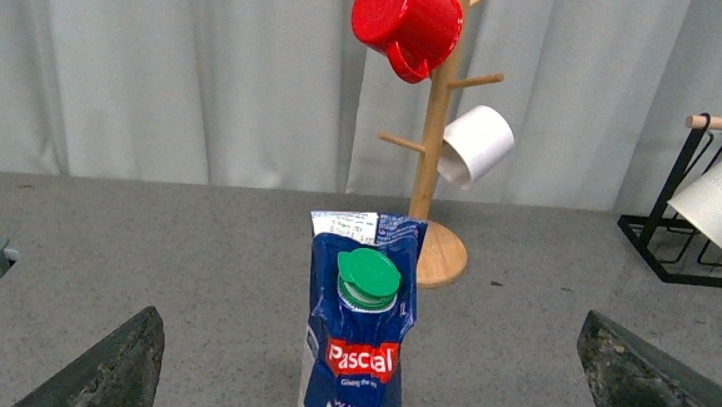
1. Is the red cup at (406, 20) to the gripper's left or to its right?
Right.
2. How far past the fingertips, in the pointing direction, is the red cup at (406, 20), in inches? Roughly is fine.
Approximately 13 inches.
